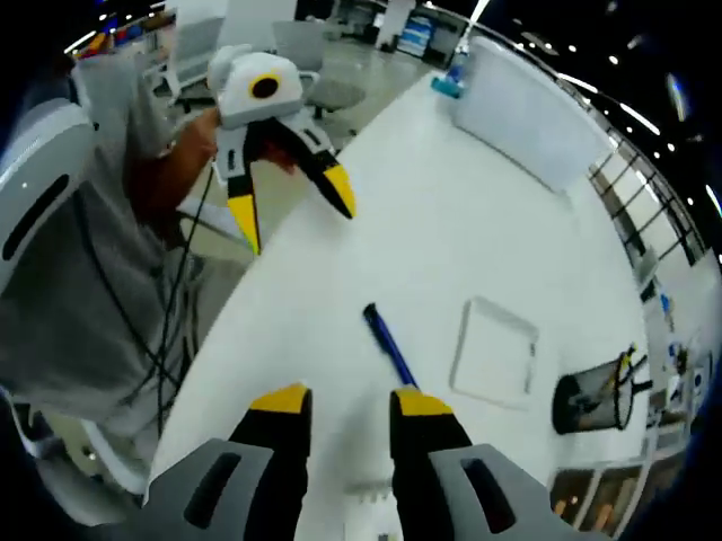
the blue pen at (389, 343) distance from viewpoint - 17.9 cm
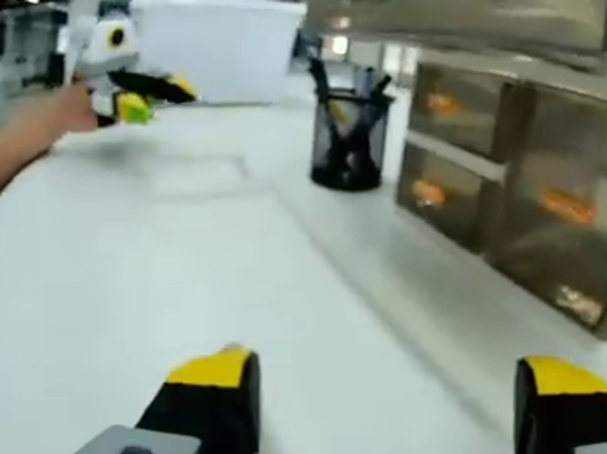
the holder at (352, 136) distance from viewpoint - 36.5 cm
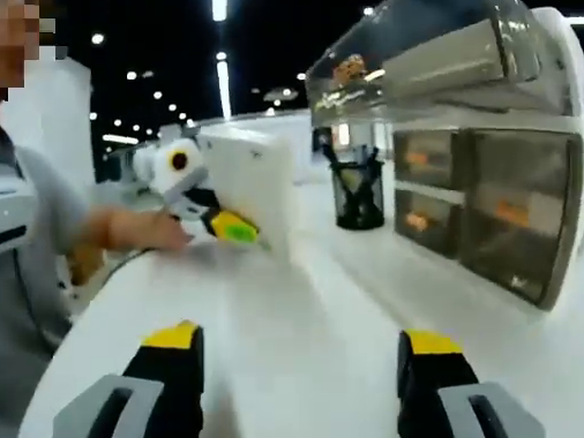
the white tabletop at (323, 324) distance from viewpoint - 17.2 cm
